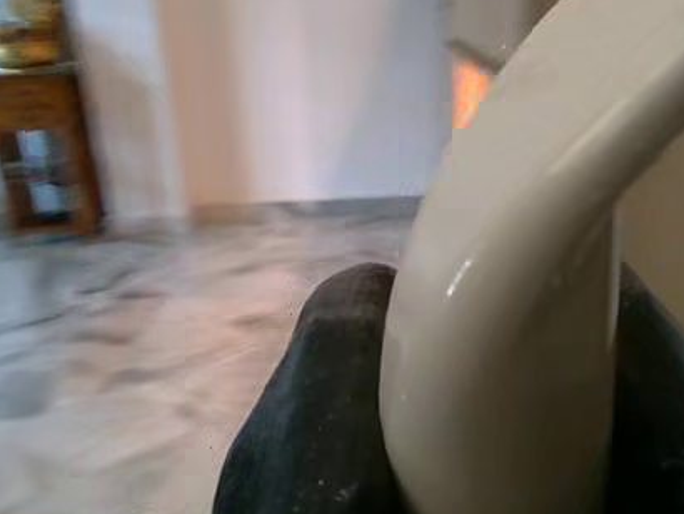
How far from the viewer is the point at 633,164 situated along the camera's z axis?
0.066 metres

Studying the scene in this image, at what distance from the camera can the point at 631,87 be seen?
0.065 metres

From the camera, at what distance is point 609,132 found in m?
0.066

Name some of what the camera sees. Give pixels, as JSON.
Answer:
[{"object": "dustpan handle", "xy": [564, 272]}]

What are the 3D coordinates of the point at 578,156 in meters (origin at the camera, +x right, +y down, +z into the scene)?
(0.024, -0.010, 0.067)

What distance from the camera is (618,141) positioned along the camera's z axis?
6.6 centimetres

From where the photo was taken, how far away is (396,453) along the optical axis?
0.058m

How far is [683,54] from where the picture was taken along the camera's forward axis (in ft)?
0.206

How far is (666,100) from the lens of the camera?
6.4 centimetres

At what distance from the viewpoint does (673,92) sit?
63mm
